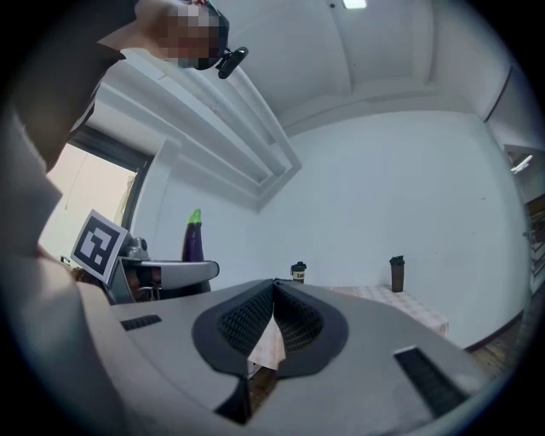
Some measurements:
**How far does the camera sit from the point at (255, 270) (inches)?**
About 42.2 in.

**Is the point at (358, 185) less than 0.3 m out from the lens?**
no

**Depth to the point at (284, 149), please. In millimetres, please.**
Roughly 943 mm from the viewpoint.

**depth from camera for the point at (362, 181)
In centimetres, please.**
The depth is 67.2 cm.

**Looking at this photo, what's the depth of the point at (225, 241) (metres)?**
Approximately 0.950 m.

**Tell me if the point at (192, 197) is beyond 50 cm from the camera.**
yes

